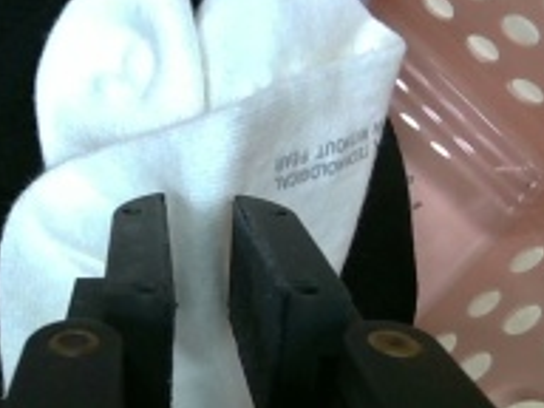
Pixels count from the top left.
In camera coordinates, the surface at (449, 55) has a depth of 17.1 centimeters.
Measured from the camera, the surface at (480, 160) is 18.3 centimeters away.
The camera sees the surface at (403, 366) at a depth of 7.0 centimeters.
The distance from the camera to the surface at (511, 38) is 15.2 centimeters.
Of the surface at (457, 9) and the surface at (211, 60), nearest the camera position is the surface at (211, 60).
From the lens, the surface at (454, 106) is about 17.9 centimeters away.
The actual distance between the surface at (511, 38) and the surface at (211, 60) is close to 7.7 centimeters.
